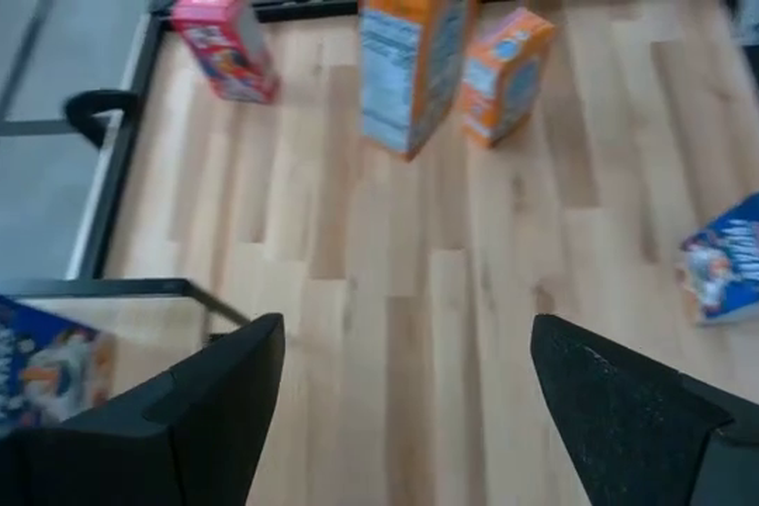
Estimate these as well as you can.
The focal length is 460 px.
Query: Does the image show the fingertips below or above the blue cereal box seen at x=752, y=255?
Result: below
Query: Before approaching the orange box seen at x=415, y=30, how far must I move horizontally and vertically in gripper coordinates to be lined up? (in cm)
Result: 1.1 cm right, 8.6 cm up
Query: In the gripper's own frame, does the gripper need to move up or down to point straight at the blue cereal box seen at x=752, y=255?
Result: down
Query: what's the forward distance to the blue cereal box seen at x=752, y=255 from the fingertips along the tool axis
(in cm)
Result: 22.1 cm
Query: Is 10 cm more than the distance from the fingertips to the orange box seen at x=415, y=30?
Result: no
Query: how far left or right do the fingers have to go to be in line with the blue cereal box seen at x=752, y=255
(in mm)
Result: 273 mm right
